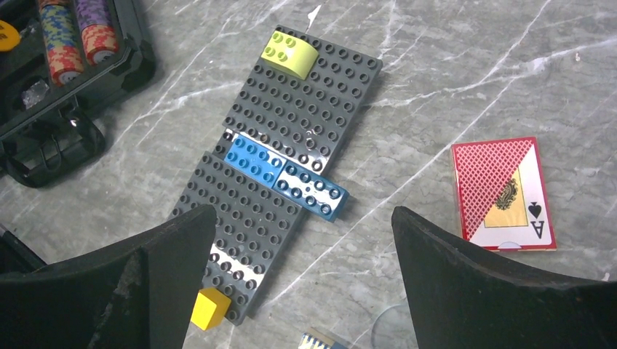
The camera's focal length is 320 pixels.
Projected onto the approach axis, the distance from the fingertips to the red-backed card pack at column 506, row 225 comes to 2 in.
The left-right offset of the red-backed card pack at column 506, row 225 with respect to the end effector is 6 in right.
